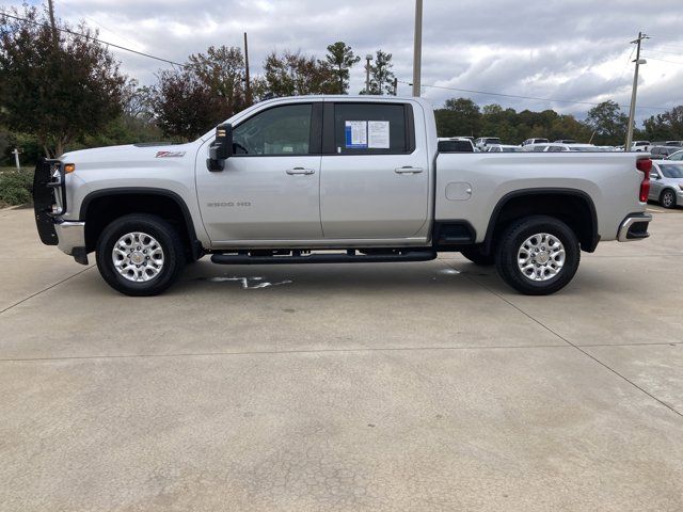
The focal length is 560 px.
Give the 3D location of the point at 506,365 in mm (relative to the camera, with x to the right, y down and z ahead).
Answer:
(1248, 828, 4273)

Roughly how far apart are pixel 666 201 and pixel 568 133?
2696 inches

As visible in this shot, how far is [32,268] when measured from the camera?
303 inches

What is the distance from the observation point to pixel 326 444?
3.15 m

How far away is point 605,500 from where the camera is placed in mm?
2666

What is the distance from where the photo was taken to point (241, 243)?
6.05 metres

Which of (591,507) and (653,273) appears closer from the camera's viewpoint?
(591,507)

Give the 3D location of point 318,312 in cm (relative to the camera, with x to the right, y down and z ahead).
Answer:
(-23, 56, 566)

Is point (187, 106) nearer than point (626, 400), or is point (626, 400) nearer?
point (626, 400)

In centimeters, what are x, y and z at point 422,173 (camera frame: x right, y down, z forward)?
(83, -86, 585)

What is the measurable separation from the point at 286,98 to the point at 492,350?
3357 millimetres

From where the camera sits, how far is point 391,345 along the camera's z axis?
4703mm

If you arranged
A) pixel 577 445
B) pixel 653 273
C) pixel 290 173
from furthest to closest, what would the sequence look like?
pixel 653 273 > pixel 290 173 > pixel 577 445

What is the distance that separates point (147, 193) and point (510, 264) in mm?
3886

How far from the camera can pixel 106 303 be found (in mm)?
5938

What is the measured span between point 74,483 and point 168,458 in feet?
1.50

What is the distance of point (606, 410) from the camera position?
11.7ft

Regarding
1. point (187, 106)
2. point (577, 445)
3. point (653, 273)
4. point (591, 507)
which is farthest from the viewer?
point (187, 106)

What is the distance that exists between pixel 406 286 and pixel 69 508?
184 inches

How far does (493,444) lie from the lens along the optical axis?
124 inches

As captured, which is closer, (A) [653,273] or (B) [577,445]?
(B) [577,445]

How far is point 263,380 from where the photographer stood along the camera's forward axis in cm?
400

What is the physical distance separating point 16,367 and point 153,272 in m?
1.98
